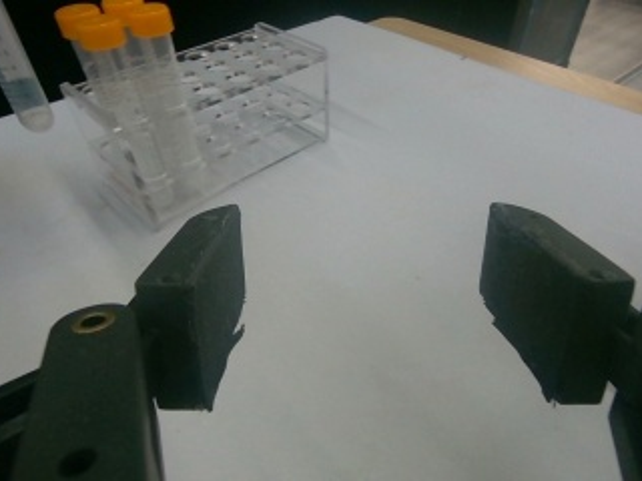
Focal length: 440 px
Q1. Who's closer to the camera, point [119, 163] or point [410, 371]?
A1. Point [410, 371] is the nearer one.

Q2. Who's closer to the camera, point [560, 81] or point [574, 69]?
A2. Point [560, 81] is the nearer one.

Q3. Who's closer to the camera, point [199, 285] or point [370, 79]?
A3. Point [199, 285] is the nearer one.

Q4. Depth of point [408, 449] from the viewer?
A4. Around 0.179 m.

